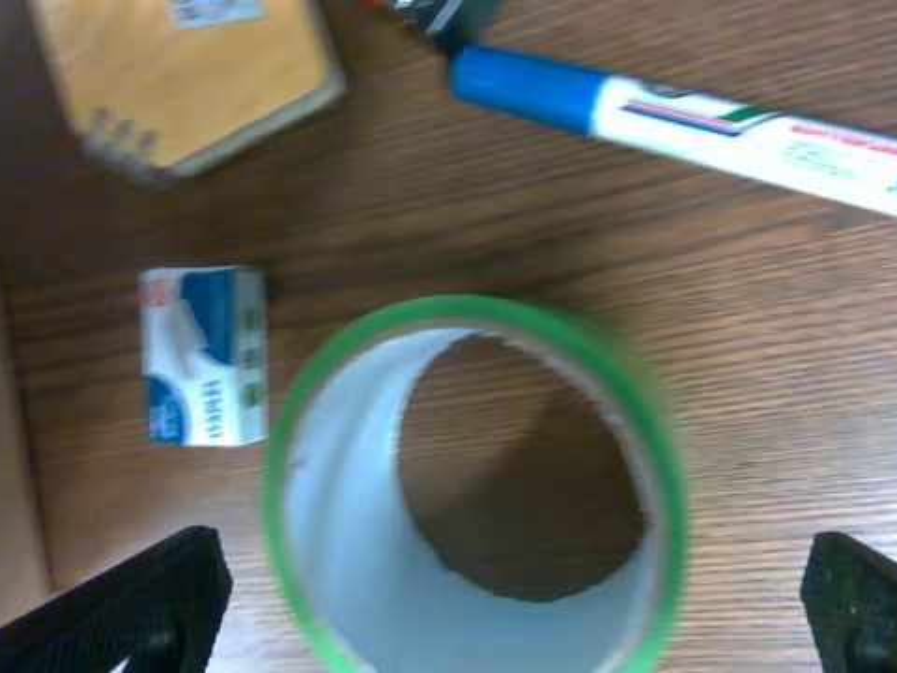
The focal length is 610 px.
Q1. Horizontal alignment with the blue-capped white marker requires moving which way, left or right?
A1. Right.

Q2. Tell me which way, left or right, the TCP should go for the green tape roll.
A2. Left.

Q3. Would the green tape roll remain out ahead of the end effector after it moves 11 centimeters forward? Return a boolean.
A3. False

